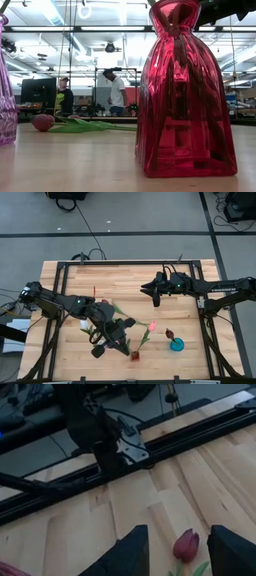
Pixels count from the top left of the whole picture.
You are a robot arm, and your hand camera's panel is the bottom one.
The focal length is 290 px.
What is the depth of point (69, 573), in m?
0.454
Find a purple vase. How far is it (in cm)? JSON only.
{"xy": [2, 575], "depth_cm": 37.3}
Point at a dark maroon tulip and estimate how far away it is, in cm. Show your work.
Position in the image: (185, 545)
Opposite edges: (177, 559), (198, 533)
Size in pixels = sqrt((198 - 177)**2 + (559 - 533)**2) = 33 px
Actual size ~ 4.6 cm
Distance = focal length * actual size / size in pixels = 290 * 4.6 / 33 = 40.4 cm
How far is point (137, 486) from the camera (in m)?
0.583
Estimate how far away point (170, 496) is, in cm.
52.9
